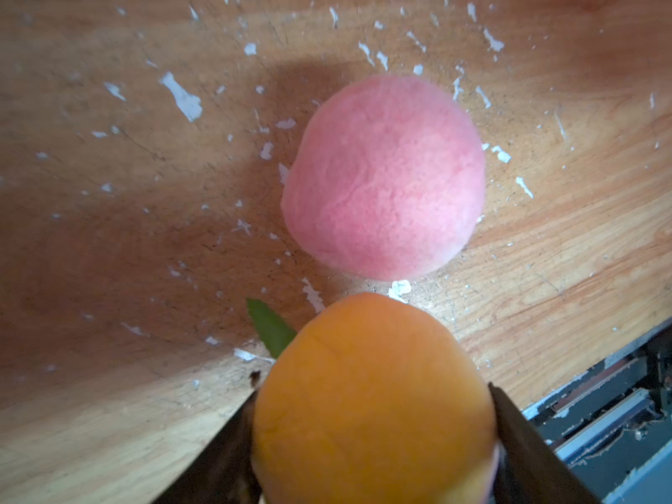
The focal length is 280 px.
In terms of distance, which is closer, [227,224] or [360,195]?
[360,195]

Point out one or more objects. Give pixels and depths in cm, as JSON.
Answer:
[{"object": "orange peach", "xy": [374, 401], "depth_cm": 6.9}]

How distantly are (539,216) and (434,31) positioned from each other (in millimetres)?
132

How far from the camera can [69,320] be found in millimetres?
133

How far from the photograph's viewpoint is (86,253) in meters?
0.131

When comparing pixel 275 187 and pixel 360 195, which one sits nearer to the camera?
pixel 360 195

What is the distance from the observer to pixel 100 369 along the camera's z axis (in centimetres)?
13.7

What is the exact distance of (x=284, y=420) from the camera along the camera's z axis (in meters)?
0.074

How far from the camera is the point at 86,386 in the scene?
13.7 cm

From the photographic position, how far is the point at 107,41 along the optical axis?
0.409 ft

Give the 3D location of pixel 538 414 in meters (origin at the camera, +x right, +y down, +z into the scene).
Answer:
(0.158, 0.118, 0.206)

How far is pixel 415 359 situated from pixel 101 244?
137mm

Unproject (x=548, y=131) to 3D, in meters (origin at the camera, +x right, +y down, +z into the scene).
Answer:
(0.148, -0.078, 0.178)

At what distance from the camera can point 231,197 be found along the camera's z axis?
0.141 m

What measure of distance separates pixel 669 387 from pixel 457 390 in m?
0.321

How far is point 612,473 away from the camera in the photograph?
0.751ft

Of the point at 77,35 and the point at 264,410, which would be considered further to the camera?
the point at 77,35

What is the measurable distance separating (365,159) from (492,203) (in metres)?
0.129
